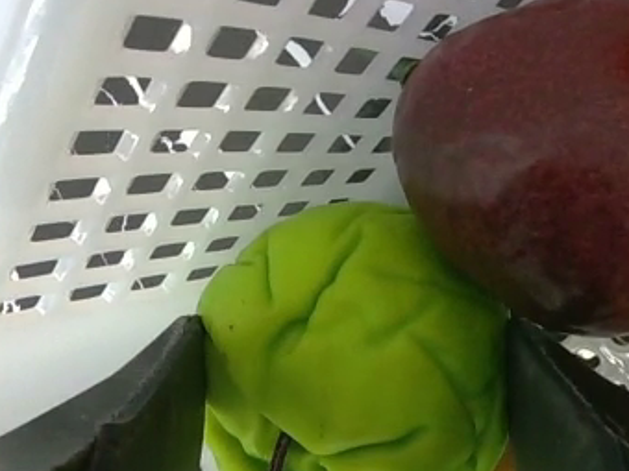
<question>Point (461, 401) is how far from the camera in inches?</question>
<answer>5.0 inches.</answer>
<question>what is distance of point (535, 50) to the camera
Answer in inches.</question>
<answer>4.4 inches.</answer>
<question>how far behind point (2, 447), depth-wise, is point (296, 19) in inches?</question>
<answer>1.1 inches.</answer>
